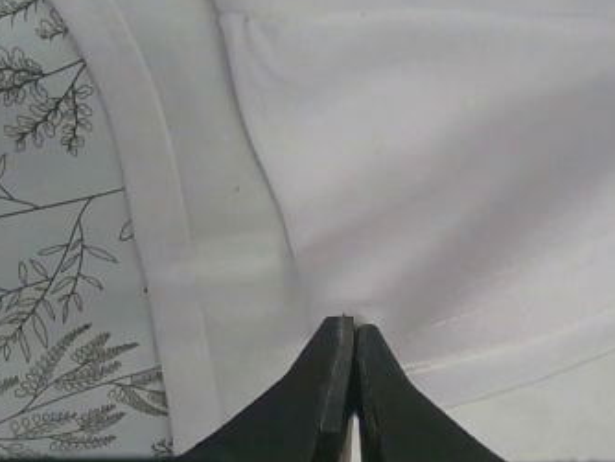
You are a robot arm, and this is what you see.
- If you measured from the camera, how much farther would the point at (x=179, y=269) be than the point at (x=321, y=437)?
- That's about 11.8 cm.
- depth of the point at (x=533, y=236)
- Somewhere near 21.6 cm.
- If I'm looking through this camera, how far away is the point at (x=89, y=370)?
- Depth: 20.7 cm.
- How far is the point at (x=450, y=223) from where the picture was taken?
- It's roughly 21.2 cm from the lens.
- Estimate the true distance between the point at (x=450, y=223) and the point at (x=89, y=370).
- It's about 11.2 cm.
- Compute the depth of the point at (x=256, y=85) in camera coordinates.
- I'd estimate 19.6 cm.
